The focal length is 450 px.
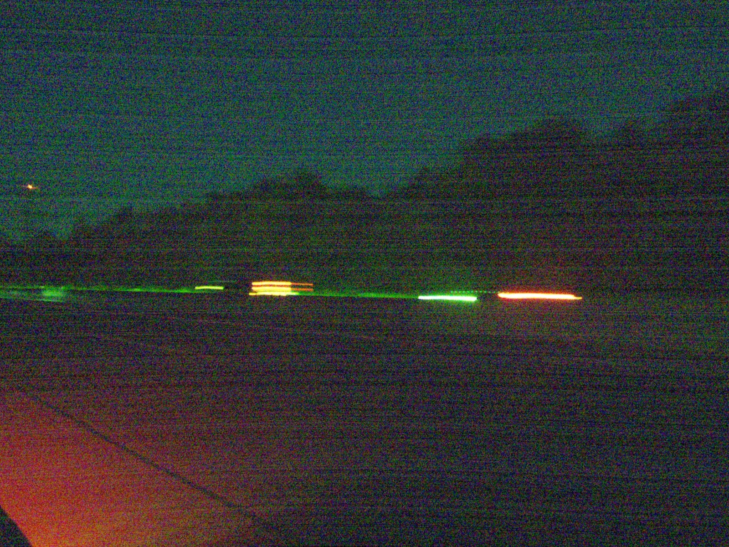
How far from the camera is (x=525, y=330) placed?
1046 centimetres

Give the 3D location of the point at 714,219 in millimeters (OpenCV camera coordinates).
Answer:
(18974, -2879, 25773)

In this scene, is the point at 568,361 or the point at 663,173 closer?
the point at 568,361

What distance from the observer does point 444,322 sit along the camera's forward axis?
11.7 m

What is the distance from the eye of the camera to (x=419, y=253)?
38018 millimetres

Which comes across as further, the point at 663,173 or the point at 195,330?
the point at 663,173

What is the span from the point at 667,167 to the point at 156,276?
61521 mm

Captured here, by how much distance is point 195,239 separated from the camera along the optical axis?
58507 millimetres

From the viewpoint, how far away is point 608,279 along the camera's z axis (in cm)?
2871

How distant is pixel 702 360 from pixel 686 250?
24320 mm

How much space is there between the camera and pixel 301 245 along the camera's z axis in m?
49.6

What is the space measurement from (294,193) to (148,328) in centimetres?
3916

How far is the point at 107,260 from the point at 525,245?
6920 cm

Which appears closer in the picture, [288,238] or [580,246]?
[580,246]

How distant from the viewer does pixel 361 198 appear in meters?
43.7

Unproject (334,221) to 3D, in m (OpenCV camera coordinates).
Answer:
(-2.92, -4.73, 42.78)

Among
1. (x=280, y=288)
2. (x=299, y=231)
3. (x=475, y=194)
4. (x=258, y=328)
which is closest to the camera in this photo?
(x=258, y=328)

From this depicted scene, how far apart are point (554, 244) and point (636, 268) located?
4.67m

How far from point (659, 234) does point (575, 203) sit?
4.93 m

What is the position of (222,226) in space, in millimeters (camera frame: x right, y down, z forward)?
(-17638, -5657, 55521)

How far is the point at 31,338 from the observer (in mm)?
11659

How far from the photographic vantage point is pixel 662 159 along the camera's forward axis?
2814cm

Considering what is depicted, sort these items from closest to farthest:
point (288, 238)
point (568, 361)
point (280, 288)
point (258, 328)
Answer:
point (568, 361), point (258, 328), point (280, 288), point (288, 238)
